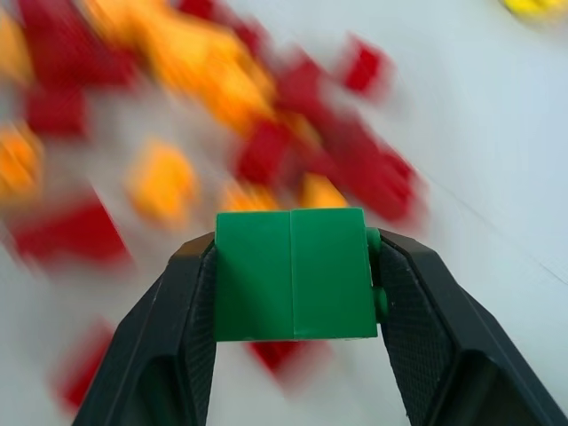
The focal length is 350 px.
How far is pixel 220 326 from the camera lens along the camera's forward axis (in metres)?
0.08

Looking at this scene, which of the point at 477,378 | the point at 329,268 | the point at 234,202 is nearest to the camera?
the point at 477,378

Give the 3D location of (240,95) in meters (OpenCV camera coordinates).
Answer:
(-0.023, -0.068, 0.203)

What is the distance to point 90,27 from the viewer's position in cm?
20.2

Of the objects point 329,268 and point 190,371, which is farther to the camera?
point 329,268

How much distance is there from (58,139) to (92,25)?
73 mm

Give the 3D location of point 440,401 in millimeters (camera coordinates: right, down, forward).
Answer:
(29, 34, 61)

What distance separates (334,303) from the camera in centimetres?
8.3

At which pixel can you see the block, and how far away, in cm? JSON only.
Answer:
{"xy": [294, 273], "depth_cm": 8.6}

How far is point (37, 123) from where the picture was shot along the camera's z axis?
18.0 centimetres

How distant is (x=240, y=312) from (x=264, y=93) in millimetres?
159

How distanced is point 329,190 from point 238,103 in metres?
0.07

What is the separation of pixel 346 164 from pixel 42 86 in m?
0.17

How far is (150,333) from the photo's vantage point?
6.1 cm

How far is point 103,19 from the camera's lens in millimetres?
204

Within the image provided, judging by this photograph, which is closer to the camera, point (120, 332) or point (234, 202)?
point (120, 332)

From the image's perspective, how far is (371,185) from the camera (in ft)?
0.67

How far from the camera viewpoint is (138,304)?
6.7cm
